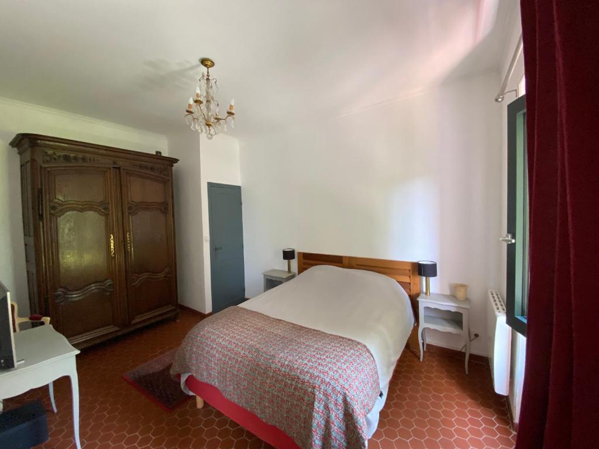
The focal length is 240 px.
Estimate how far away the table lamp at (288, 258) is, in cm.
333.6
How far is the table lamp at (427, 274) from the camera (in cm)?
233.6
